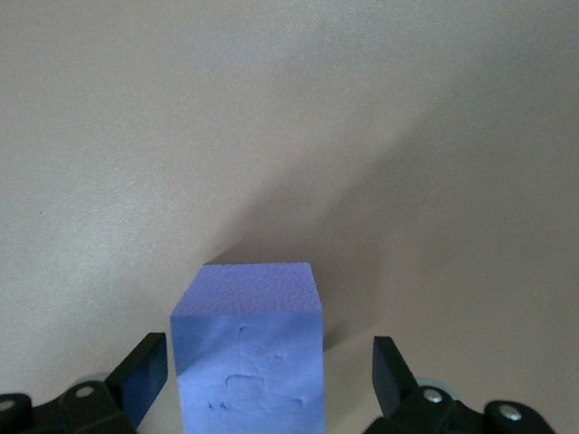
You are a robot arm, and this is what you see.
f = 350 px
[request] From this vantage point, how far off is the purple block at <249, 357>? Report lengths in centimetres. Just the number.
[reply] 13.5
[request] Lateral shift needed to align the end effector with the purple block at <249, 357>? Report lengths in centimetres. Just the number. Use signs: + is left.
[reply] 0.6
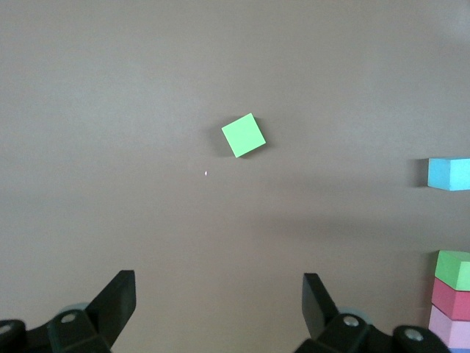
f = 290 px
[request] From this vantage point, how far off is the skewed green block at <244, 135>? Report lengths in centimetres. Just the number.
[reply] 51.9
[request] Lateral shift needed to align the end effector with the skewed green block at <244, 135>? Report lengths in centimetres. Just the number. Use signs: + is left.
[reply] -2.2
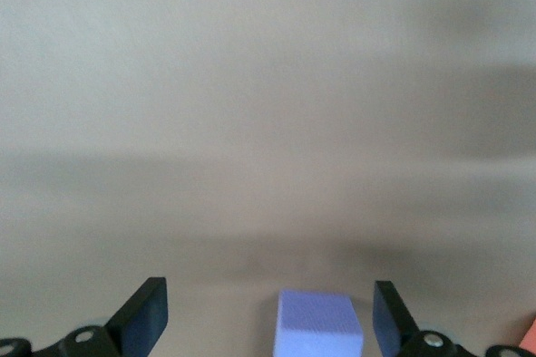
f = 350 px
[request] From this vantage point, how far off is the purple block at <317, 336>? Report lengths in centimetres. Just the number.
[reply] 23.8
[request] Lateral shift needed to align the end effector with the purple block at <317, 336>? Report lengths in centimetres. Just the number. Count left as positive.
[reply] -2.7
